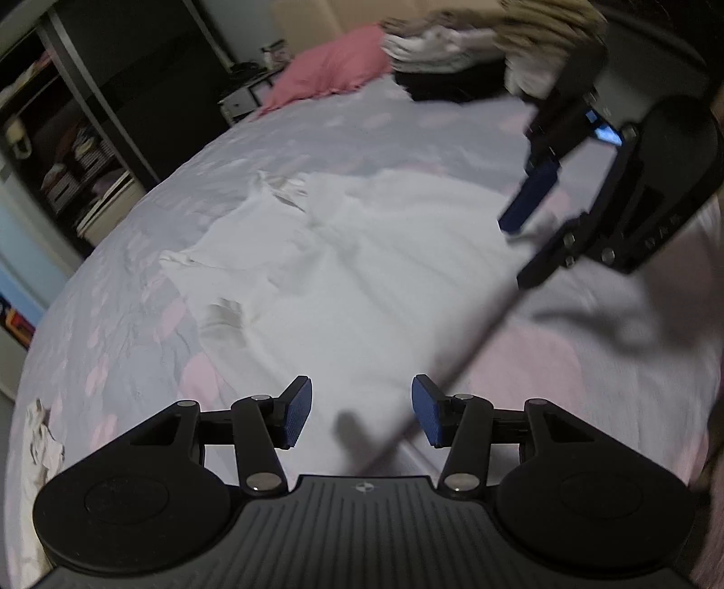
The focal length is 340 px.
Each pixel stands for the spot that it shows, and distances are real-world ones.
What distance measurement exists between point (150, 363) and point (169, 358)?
3.8cm

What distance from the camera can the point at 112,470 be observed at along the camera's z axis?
5.1cm

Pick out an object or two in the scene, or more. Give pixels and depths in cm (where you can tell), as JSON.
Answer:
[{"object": "white garment", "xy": [362, 272]}, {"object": "pink pillow", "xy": [331, 68], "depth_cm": 91.3}]

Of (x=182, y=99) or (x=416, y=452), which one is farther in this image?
(x=182, y=99)

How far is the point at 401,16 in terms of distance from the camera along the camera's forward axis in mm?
955

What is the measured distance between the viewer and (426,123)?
0.480 m

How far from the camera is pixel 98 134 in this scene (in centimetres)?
161.3

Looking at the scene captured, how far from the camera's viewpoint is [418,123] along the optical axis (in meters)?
0.490

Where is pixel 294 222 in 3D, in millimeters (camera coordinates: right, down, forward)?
(-85, -99, 405)

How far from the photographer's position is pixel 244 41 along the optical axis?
5.727 feet

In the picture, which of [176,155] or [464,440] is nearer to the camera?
[464,440]

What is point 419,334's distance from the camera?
0.204m

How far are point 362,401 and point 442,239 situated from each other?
0.132 m

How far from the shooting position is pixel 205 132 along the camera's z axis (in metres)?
2.020

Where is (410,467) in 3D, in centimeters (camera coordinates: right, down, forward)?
(2.7, 9.3, 17.5)

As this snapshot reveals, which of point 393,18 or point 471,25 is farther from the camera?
point 393,18

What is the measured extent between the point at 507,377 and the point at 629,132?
151 mm

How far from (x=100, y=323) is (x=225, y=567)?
680mm
